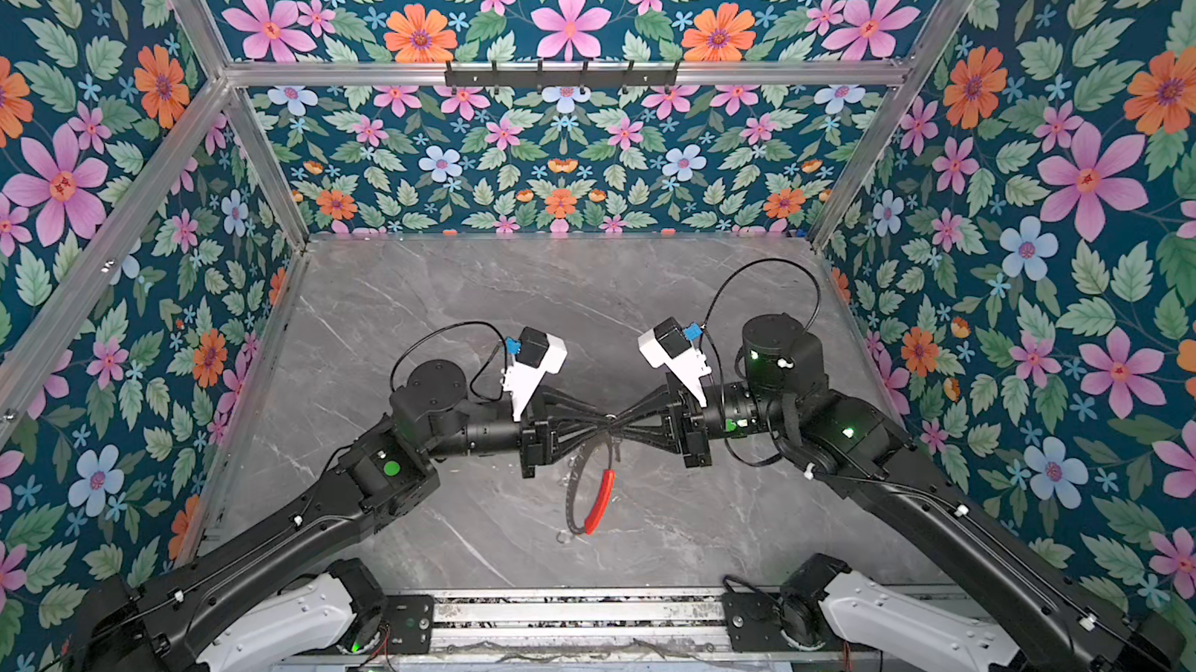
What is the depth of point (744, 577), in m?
0.80
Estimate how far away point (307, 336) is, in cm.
107.4
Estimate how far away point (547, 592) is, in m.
0.79
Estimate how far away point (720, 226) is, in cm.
126.1
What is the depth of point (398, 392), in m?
0.51
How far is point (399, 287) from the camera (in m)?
1.15
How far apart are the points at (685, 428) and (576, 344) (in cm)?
45.9
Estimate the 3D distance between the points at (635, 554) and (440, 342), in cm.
50.7
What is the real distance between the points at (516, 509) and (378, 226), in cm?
70.5
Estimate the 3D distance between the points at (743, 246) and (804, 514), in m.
0.58
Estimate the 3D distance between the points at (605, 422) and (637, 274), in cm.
62.2
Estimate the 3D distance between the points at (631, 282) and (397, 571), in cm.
69.0
